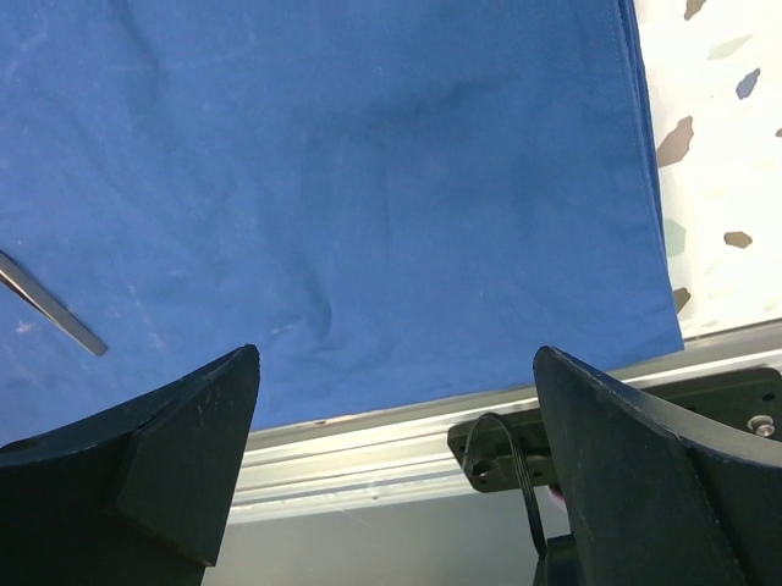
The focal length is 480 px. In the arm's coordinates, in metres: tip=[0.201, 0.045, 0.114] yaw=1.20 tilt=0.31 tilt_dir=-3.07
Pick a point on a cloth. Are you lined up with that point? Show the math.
Cloth: at (400, 194)
Going straight down, the gripper lands at: (426, 221)
Error right in the picture ≈ -0.013 m
Error up in the picture ≈ 0.013 m
Picture right, in the arm's axes = (cos(yaw), sin(yaw)) = (cos(1.20), sin(1.20)) = (0.362, 0.932)
Picture up, in the arm's axes = (-sin(yaw), cos(yaw)) = (-0.932, 0.362)
Move = error right * picture right + error up * picture up = -0.013 * (0.362, 0.932) + 0.013 * (-0.932, 0.362) = (-0.017, -0.007) m
New position = tip + move = (0.201, 0.045) + (-0.017, -0.007) = (0.184, 0.038) m
Distance to move = sqrt((-0.017)^2 + (-0.007)^2) = 0.018 m
Lined up (within 0.02 m)? 0.018 < 0.02, so yes
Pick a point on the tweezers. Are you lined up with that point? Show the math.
Tweezers: at (15, 277)
Going straight down, the gripper lands at: (426, 221)
Error right in the picture ≈ -0.239 m
Error up in the picture ≈ -0.047 m
Picture right, in the arm's axes = (cos(yaw), sin(yaw)) = (cos(1.20), sin(1.20)) = (0.362, 0.932)
Picture up, in the arm's axes = (-sin(yaw), cos(yaw)) = (-0.932, 0.362)
Move = error right * picture right + error up * picture up = -0.239 * (0.362, 0.932) + (-0.047) * (-0.932, 0.362) = (-0.043, -0.240) m
New position = tip + move = (0.201, 0.045) + (-0.043, -0.240) = (0.158, -0.195) m
Distance to move = sqrt((-0.043)^2 + (-0.240)^2) = 0.244 m
Lined up (within 0.02 m)? 0.244 >= 0.02, so no
